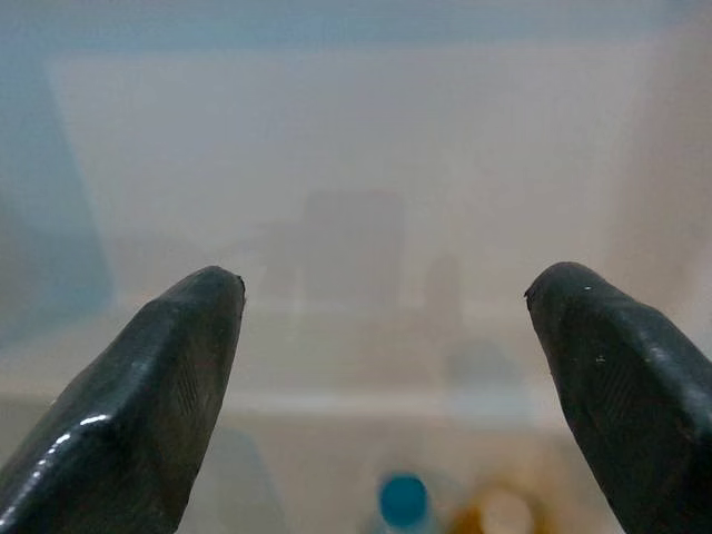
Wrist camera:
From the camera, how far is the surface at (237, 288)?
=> 0.100 m
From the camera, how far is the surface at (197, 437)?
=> 0.074 m
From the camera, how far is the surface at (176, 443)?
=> 0.067 m
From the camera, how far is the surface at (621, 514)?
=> 0.070 m
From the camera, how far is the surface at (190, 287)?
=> 0.084 m
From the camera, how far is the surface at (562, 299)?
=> 0.086 m
